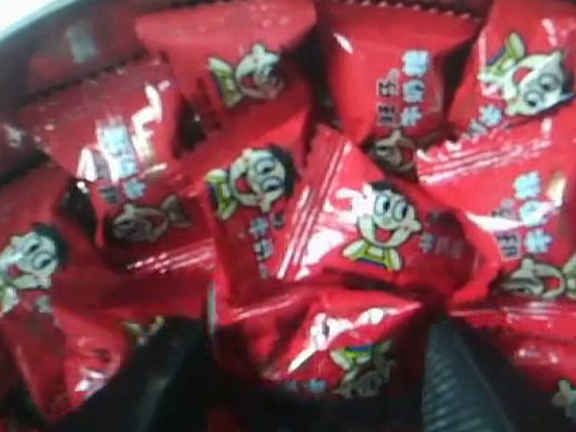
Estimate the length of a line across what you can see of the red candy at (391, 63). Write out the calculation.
Real size: about 2.8 cm
Endpoints: (377, 161), (400, 7)
Size in pixels = sqrt((400 - 377)^2 + (161 - 7)^2) = 156 px
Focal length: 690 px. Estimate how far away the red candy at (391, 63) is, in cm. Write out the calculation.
Distance from the camera = focal length * real size / size in pixels = 690 * 2.8 / 156 = 12.4 cm
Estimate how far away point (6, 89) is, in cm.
12.1
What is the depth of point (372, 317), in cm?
11.3
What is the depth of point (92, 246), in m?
0.130
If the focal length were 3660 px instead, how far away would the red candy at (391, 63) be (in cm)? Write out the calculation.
Distance from the camera = focal length * real size / size in pixels = 3660 * 2.8 / 156 = 65.7 cm
